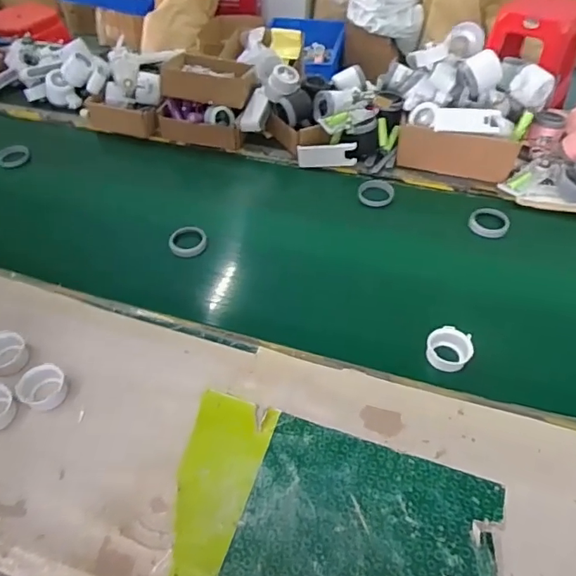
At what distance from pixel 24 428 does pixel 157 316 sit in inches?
8.44

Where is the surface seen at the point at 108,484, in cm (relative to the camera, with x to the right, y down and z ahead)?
(-19.2, 21.1, 51.5)

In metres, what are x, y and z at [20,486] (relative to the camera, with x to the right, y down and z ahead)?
(-0.290, 0.215, 0.517)

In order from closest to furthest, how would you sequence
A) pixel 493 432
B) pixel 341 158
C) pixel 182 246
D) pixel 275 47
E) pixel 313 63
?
pixel 493 432 → pixel 182 246 → pixel 341 158 → pixel 275 47 → pixel 313 63

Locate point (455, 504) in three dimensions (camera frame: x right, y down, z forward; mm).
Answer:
(171, 223, 510)

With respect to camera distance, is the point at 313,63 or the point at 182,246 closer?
the point at 182,246

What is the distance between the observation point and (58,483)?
518mm

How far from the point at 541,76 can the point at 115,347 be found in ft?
2.602

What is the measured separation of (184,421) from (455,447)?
1.008 feet

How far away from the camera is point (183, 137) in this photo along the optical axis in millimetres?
996

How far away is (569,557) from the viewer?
0.483m

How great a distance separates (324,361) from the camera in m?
0.631

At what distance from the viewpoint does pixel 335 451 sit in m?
0.547

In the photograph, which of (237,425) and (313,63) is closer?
(237,425)

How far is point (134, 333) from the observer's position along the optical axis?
64.9 centimetres

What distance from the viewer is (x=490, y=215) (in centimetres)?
80.1

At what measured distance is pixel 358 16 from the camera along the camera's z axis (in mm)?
2347

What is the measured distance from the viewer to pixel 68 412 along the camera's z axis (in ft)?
1.886

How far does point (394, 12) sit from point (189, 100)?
1.760m

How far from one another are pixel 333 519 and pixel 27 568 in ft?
0.988

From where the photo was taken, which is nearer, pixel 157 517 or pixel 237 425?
pixel 157 517

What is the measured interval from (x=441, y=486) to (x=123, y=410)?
366mm

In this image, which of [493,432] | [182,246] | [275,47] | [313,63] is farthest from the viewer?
[313,63]
